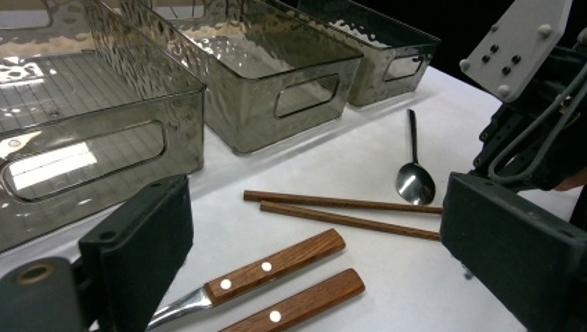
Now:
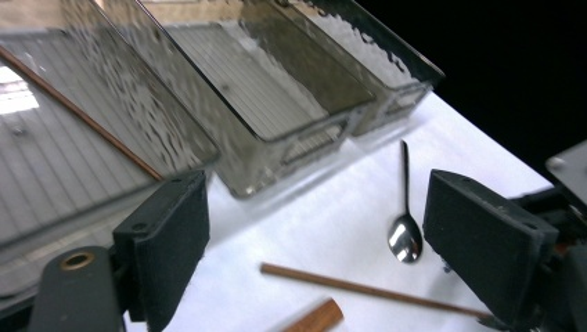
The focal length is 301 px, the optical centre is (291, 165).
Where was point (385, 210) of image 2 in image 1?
[392, 163]
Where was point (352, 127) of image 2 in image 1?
[345, 85]
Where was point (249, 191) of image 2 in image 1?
[249, 146]
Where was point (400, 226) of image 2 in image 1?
[409, 174]
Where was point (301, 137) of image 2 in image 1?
[289, 85]
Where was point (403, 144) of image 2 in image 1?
[410, 112]
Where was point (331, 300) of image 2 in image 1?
[332, 230]
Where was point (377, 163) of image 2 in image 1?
[382, 127]
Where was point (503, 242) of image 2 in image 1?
on the gripper
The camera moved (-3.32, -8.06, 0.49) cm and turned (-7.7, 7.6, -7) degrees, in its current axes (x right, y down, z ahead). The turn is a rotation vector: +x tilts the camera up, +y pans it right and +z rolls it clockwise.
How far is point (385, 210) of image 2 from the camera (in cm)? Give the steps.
In image 1: (392, 163)
Lens distortion: small
With the camera's turn undone = (392, 163) rotated by (7.7, -7.6, 7) degrees = (352, 133)
Shift in y = 133 - 210 = -77 px
Pixels from centre = 133 - 165 = -32 px
Depth = (focal length × move down - pixels from centre × move ahead) / shift = (301 × (-8.06) - (-32) × 0.49) / (-77) = (-2426.06 - (-15.68)) / (-77) = -2410.38 / (-77) = 31.3 cm
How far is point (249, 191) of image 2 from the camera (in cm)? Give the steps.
In image 1: (249, 146)
Lens distortion: small
With the camera's turn undone = (249, 146) rotated by (7.7, -7.6, 7) degrees = (211, 96)
Shift in y = 96 - 191 = -95 px
Pixels from centre = 96 - 165 = -69 px
Depth = (focal length × move down - pixels from centre × move ahead) / shift = (301 × (-8.06) - (-69) × 0.49) / (-95) = (-2426.06 - (-33.81)) / (-95) = -2392.25 / (-95) = 25.2 cm
